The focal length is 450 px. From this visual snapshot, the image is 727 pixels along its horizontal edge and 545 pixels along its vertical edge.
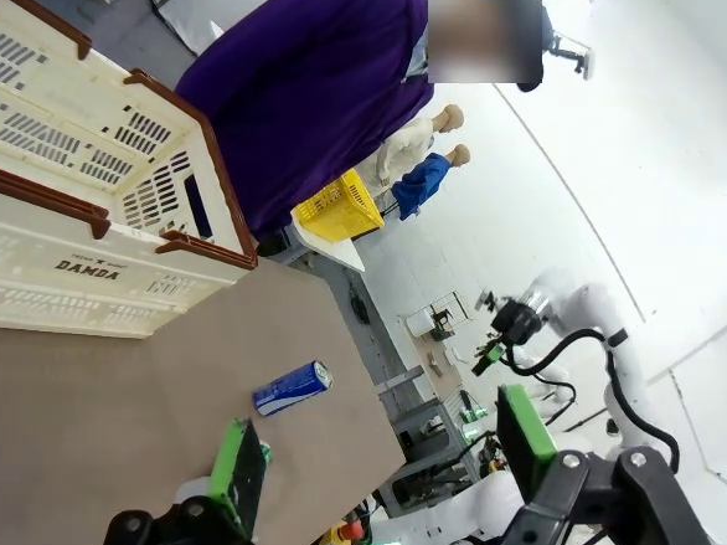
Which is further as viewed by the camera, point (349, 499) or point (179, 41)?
point (179, 41)

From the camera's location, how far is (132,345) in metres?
0.513

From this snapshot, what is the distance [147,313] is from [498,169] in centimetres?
367.5

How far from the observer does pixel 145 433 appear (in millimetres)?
458

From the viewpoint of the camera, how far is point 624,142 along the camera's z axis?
10.984ft

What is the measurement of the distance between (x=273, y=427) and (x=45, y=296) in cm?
44.3

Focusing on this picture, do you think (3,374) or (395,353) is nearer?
(3,374)

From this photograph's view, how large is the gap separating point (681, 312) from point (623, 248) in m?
0.776

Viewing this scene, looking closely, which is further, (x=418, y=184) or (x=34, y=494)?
(x=418, y=184)

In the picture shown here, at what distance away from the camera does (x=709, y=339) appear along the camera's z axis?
10.058 feet

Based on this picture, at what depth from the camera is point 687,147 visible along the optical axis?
3.123m

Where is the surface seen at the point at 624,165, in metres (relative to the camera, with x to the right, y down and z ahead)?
(2.245, -0.916, 3.356)

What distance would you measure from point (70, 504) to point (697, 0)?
17.217 ft

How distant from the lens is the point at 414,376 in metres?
2.332

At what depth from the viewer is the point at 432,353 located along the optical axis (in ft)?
8.052

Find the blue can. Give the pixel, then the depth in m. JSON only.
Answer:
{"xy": [293, 387], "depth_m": 0.656}

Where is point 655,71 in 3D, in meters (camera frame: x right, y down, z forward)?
(2.645, -1.812, 3.182)

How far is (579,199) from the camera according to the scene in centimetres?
348.6

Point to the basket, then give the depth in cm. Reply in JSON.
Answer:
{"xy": [87, 216], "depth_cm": 28.4}
